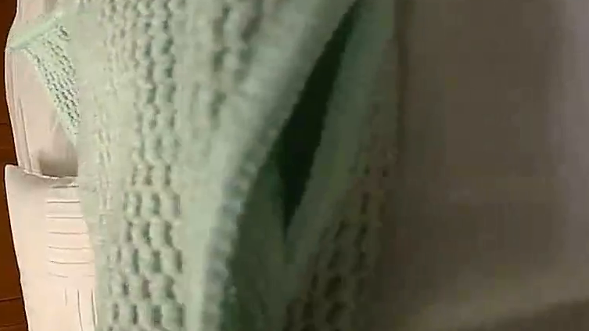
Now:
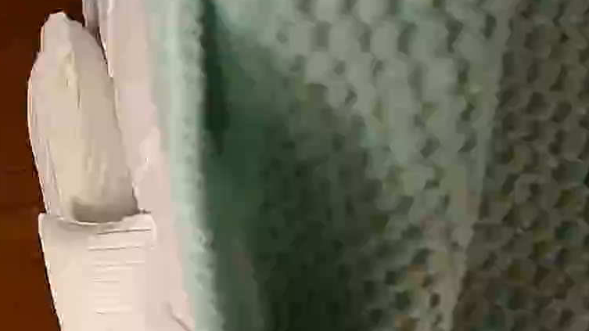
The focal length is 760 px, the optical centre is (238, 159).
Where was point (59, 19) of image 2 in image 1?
out of view
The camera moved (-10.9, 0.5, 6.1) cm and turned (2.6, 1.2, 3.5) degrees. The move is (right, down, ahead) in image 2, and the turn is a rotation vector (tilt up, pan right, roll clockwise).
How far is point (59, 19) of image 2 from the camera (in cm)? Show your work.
Match in image 1: out of view, so can't triangulate
Depth by eye ≈ 138.0 cm
